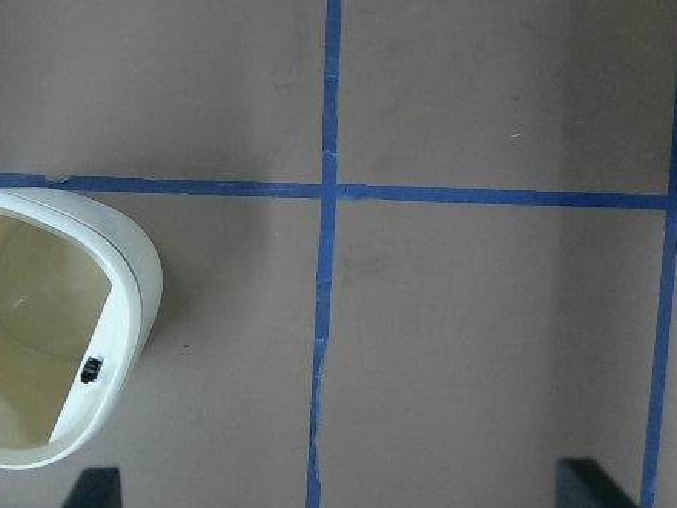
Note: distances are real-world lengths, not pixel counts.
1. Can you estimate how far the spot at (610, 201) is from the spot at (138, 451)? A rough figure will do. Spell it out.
Thirty-six centimetres
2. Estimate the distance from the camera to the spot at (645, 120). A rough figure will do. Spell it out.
Forty-nine centimetres
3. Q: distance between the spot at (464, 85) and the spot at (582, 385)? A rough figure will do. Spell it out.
Twenty-two centimetres
